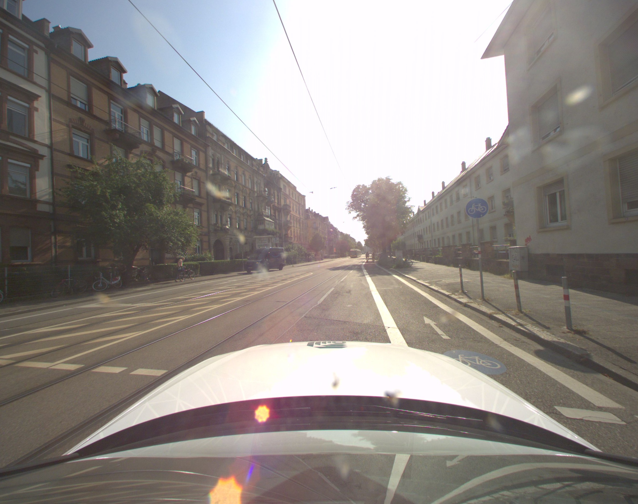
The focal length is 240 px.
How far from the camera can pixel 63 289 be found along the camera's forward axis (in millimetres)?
11457

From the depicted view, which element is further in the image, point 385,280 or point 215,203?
point 215,203

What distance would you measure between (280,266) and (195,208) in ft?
39.8

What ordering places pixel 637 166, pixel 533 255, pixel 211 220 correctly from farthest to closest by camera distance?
pixel 211 220, pixel 533 255, pixel 637 166

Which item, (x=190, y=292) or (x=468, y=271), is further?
(x=468, y=271)

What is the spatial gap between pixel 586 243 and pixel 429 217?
150 feet

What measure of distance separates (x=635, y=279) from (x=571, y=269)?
5.82 feet

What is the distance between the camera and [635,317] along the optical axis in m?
4.29

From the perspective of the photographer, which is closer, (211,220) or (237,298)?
(237,298)

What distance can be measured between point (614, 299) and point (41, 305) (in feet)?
59.7

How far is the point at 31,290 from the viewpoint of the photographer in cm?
1096

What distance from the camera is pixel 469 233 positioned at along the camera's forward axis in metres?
30.6

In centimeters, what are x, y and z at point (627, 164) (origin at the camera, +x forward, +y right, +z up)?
(592, 755, 212)

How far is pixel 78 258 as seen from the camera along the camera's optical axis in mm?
16749

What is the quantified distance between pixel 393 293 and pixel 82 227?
21.5 metres

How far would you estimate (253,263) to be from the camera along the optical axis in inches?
958

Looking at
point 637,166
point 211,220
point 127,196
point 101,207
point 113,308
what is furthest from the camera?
point 211,220

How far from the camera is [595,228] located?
6.65 m

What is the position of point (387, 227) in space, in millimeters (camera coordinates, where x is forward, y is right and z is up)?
(27592, 7349, 2668)

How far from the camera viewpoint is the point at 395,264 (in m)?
21.4

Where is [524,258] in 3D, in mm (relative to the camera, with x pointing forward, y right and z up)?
(9479, 7990, -294)

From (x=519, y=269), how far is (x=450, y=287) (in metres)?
3.22

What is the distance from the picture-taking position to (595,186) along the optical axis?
21.6ft
